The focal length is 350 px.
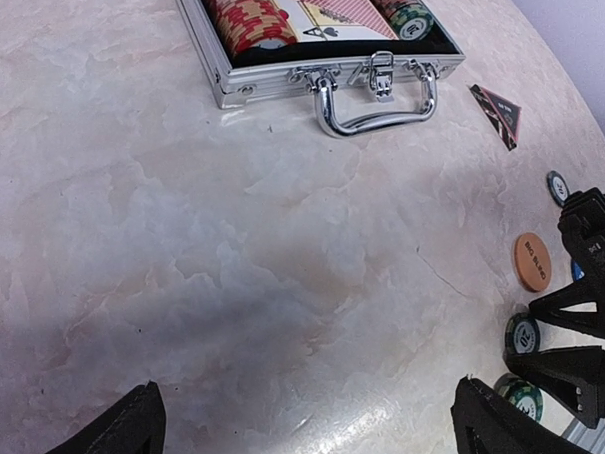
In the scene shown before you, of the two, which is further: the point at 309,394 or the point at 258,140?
the point at 258,140

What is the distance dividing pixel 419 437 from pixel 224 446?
0.109 m

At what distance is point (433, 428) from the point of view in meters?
0.173

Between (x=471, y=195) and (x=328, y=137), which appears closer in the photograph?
(x=328, y=137)

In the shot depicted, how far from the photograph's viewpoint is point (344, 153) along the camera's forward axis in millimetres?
214

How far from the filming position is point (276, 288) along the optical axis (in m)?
0.173

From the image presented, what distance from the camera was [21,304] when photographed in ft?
0.423

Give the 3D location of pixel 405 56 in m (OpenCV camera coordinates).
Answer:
(0.071, -0.119, 0.219)

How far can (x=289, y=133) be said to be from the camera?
8.11 inches

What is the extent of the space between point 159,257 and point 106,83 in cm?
11.5

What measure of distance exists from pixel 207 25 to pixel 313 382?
0.202 metres

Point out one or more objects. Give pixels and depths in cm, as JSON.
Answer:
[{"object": "orange disc", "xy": [532, 261], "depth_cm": 23.8}, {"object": "dark triangular marker", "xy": [497, 113], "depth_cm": 27.7}]

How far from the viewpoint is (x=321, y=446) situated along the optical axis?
0.502 feet

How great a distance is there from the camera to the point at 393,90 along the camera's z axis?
249 millimetres

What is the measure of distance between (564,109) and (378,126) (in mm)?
353

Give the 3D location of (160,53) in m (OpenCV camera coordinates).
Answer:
(-0.092, -0.112, 0.197)

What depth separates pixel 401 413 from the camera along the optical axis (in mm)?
171

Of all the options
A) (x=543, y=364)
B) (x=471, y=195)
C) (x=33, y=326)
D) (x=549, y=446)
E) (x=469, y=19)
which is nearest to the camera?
(x=549, y=446)
